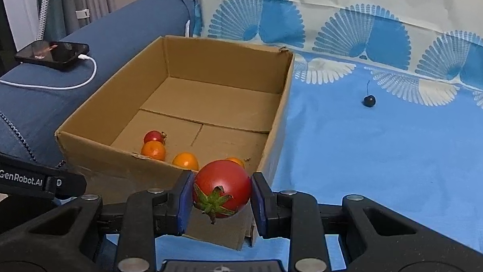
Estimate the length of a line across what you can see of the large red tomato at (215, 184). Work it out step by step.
Real span ≈ 2.6 cm
Edge pixels: (200, 169), (240, 209)
Span in the image = √((240 − 200)² + (209 − 169)²) = 57 px
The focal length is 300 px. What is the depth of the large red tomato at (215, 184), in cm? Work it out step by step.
Distance from the camera = focal length × real span ÷ span in the image = 300 × 2.6 ÷ 57 = 13.7 cm
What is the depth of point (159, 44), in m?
0.612
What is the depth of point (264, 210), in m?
0.100
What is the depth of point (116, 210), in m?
0.092
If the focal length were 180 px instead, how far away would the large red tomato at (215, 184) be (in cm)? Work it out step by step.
Distance from the camera = focal length × real span ÷ span in the image = 180 × 2.6 ÷ 57 = 8.2 cm
